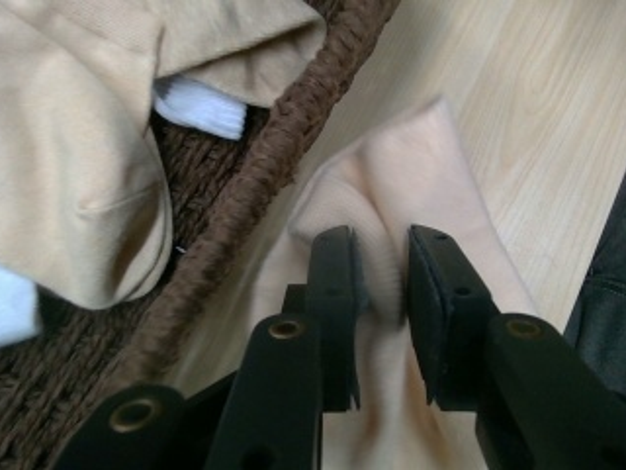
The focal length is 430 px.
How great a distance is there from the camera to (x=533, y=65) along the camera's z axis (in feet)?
0.784

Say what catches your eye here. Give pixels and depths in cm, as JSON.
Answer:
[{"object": "tan garment", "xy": [49, 147], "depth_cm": 16.3}]

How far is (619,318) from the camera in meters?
0.307

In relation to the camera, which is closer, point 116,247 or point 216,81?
point 116,247

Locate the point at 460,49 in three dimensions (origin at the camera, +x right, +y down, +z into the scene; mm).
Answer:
(83, -104, 232)

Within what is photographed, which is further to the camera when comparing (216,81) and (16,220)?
(216,81)

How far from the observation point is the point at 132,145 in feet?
0.555

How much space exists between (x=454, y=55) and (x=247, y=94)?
0.121 metres

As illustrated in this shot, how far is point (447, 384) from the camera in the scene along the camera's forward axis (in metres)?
0.071

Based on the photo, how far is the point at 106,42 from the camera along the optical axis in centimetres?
17.3

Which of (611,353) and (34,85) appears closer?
(34,85)

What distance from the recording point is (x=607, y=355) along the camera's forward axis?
303 mm

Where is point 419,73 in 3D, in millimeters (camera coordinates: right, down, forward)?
(58, -87, 227)

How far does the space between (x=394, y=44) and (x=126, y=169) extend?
0.497ft

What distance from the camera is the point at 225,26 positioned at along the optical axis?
17.8 cm

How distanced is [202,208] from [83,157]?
0.052m

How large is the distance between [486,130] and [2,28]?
21.8 cm

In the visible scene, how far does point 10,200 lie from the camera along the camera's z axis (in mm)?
162
